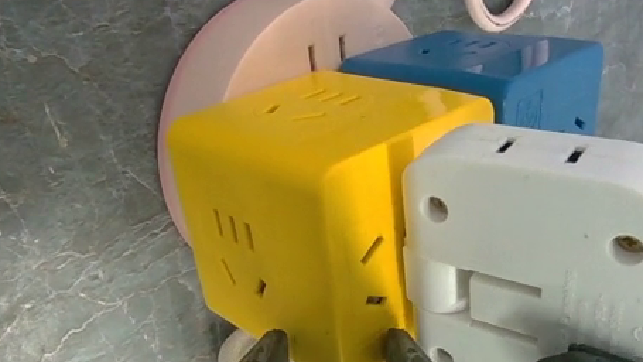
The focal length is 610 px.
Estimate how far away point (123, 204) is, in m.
0.183
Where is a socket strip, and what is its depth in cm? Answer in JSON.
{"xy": [558, 219], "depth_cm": 11.2}
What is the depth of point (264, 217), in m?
0.136
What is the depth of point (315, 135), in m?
0.134
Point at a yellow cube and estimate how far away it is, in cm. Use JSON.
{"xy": [293, 156], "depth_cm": 12.6}
